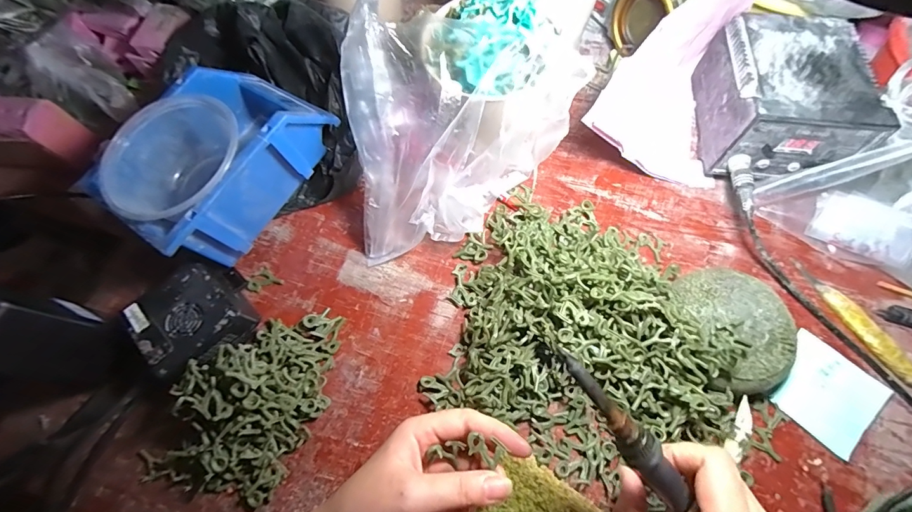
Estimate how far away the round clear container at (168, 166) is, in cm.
35.2
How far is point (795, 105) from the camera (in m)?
0.35
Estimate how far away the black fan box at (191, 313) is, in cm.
35.9
